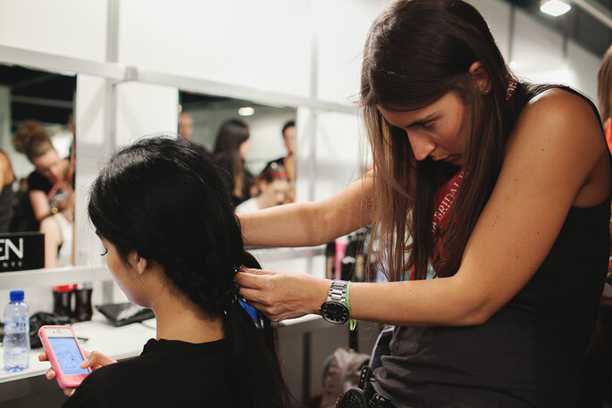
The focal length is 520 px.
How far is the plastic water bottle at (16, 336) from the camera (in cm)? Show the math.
Edges: (16, 290), (16, 372)
Physical size ≈ 25.4 cm
Apparent size = 372 - 290 = 82 px
Distance from the camera = focal length * physical size / apparent size = 520 * 25.4 / 82 = 161.1 cm
